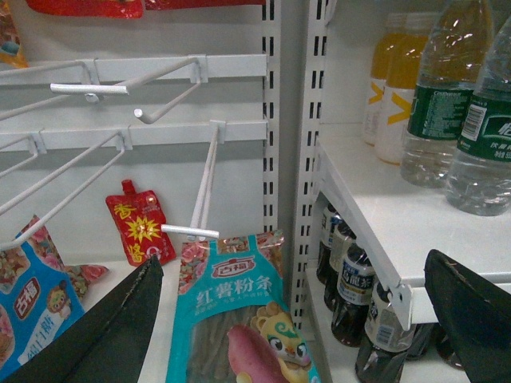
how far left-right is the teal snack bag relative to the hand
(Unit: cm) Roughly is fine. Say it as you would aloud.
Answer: Left four centimetres.
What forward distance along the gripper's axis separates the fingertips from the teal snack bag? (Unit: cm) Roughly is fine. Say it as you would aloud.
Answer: Twenty-three centimetres.
